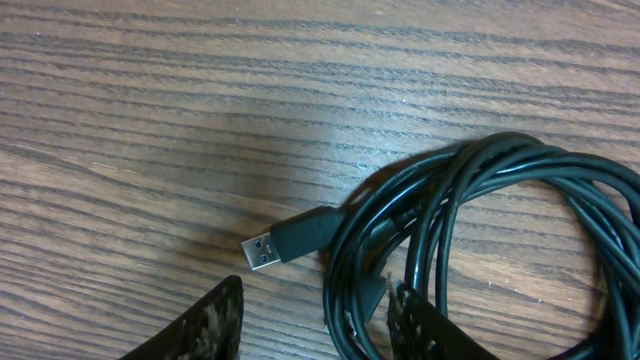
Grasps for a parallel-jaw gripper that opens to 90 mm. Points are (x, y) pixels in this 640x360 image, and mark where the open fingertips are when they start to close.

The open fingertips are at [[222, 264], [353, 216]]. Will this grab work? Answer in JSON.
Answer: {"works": false, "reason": "slips"}

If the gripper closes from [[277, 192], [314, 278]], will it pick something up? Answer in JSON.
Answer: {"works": true}

